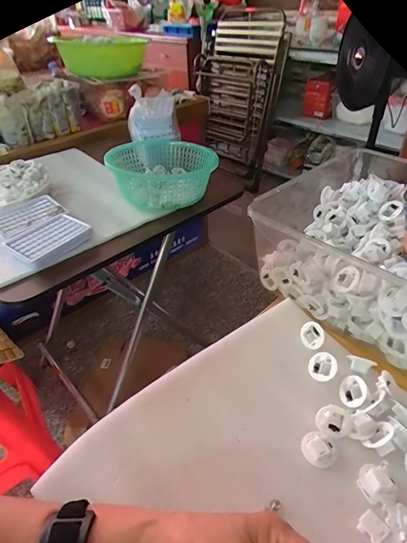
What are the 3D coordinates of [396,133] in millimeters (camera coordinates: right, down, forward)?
(926, -665, 1651)

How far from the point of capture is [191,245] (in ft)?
5.74

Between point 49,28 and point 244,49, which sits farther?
point 244,49

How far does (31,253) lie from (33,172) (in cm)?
29.6

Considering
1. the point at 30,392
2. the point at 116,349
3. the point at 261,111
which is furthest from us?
the point at 261,111

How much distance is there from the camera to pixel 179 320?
4.677 feet

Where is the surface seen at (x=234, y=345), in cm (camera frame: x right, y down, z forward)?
(3.8, 9.0, 41.7)

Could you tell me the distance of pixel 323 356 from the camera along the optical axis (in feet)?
1.31

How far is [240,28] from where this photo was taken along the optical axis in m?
2.37

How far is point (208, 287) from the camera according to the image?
1.53m

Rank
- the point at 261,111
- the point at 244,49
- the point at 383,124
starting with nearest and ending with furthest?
the point at 383,124, the point at 261,111, the point at 244,49

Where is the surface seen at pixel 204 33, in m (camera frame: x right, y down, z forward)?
(0.005, -1.571, 2.266)

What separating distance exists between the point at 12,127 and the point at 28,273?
69.8 cm

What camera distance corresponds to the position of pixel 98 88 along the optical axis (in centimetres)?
114.5

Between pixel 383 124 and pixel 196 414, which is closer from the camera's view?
pixel 196 414

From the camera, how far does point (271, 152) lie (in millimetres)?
2345

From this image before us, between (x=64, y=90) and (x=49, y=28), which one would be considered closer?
(x=64, y=90)

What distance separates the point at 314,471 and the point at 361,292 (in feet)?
0.65

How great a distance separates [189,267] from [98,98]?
843 millimetres

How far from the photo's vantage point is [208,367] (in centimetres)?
39.7

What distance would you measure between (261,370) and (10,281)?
1.513ft

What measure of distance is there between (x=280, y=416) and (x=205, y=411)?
82 mm

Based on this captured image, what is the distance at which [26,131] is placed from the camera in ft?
3.62
